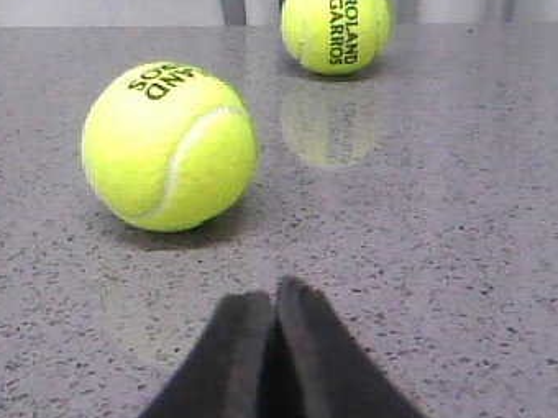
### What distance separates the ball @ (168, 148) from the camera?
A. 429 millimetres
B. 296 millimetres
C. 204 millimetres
B. 296 millimetres

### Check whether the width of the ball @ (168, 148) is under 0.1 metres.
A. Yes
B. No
A. Yes

